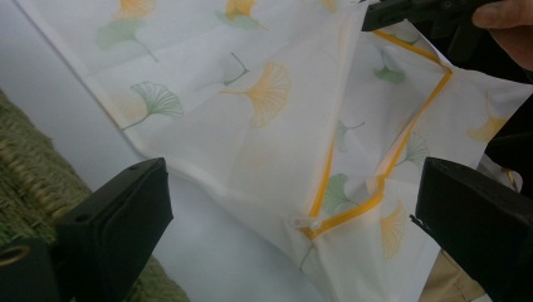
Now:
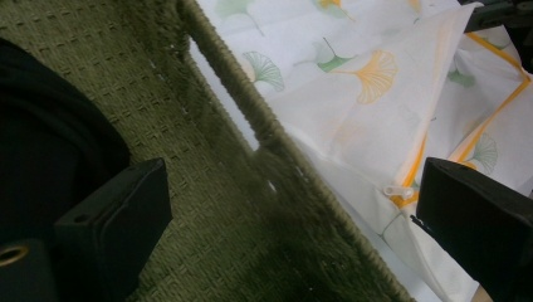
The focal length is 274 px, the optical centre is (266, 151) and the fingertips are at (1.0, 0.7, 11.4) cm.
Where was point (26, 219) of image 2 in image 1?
out of view
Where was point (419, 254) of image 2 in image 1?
[331, 290]
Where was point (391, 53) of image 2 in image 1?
[283, 66]
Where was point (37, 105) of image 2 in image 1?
out of view
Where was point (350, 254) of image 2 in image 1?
out of view
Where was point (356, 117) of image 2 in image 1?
[252, 144]
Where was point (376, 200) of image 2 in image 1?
[287, 233]
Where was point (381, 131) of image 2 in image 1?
[282, 157]
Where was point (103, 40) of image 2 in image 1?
out of view
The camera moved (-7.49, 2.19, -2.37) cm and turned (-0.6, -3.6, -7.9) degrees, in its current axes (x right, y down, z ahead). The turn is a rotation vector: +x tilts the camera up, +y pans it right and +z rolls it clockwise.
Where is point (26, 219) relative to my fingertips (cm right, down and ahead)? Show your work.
Same point in image 1: out of view, so can't triangulate
Depth by eye ≈ 13.9 cm
Right of the camera = (x − centre x) × depth / focal length = (26 − 266) × 13.9 / 274 = -12.2 cm
Down from the camera = (y − centre y) × depth / focal length = (219 − 151) × 13.9 / 274 = 3.4 cm
Offset = (right, down, depth) − fingertips = (-12.2, 3.4, 13.9) − (1.0, 0.7, 11.4) = (-13.2, 2.7, 2.5) cm
Would the fingertips close on that exact spot? no
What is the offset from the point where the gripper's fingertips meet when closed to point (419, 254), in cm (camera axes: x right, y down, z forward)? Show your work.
Same point in image 1: (331, 290)
Lens distortion: small
Without the rotation = (331, 290) rotated by (0.6, 3.6, 7.9) degrees = (329, 297)
Parallax in x = 329 − 419 = -90 px
Pixels from centre = 329 − 266 = 63 px
Depth = (focal length × move right − pixels from centre × move ahead) / parallax = (274 × (-7.49) − 63 × (-2.37)) / (-90) = (-2052.26 − (-149.31)) / (-90) = -1902.95 / (-90) = 21.1 cm
Right of the camera ≈ 11.9 cm
Down from the camera ≈ 8.1 cm
Offset = (right, down, depth) − fingertips = (11.9, 8.1, 21.1) − (1.0, 0.7, 11.4) = (10.9, 7.4, 9.7) cm
Would the fingertips close on that exact spot? no
